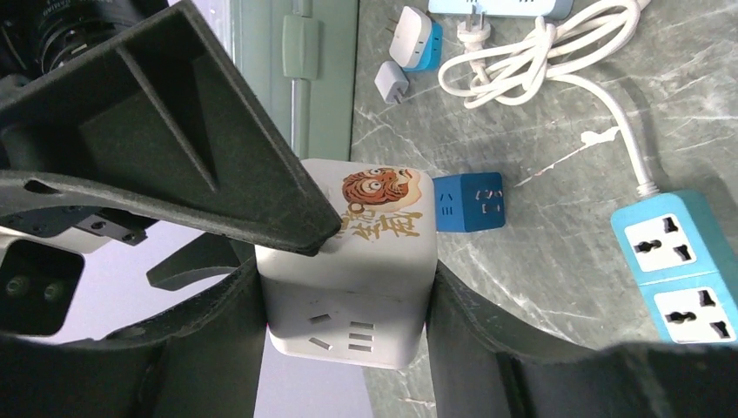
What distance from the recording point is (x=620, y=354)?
3.4 centimetres

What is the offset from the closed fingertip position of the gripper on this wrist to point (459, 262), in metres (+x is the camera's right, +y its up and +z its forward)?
(0.121, -0.047, 0.325)

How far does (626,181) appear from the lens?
29.8cm

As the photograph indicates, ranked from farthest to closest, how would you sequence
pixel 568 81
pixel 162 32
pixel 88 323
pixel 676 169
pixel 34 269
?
pixel 88 323, pixel 568 81, pixel 676 169, pixel 34 269, pixel 162 32

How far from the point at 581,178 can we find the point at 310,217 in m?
0.307

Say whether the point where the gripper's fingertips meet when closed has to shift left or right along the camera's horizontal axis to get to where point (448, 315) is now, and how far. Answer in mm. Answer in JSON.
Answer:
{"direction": "right", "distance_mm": 25}

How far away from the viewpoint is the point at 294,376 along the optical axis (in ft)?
2.269

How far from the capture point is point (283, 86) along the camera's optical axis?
0.607 metres

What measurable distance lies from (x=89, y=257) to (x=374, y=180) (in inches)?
26.41

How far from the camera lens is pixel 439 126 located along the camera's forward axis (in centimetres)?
48.5

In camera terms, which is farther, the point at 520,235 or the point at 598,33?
the point at 520,235

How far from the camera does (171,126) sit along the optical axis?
108 mm

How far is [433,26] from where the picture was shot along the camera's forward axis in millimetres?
462

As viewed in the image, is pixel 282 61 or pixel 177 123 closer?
pixel 177 123

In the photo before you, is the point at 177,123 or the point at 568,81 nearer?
the point at 177,123

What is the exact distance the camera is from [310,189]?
0.338 feet

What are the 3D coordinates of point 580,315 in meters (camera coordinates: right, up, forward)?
(0.195, -0.095, 0.341)

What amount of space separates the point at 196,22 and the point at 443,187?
12.65 inches

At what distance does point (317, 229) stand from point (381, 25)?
56.1cm

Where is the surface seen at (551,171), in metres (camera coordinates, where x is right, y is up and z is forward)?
(0.174, 0.038, 0.354)

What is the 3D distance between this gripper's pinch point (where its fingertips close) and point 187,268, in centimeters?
10.8

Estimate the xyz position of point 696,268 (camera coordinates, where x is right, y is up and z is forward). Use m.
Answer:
(0.211, -0.037, 0.238)

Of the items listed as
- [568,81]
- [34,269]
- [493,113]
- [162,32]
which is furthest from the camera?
[493,113]

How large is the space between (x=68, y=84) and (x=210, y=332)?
86 millimetres

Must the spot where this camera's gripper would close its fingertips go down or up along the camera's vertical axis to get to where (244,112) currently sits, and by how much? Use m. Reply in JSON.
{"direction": "up", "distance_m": 0.046}

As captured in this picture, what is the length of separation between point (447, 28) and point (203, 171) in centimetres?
43.4

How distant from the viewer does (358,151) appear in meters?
0.677
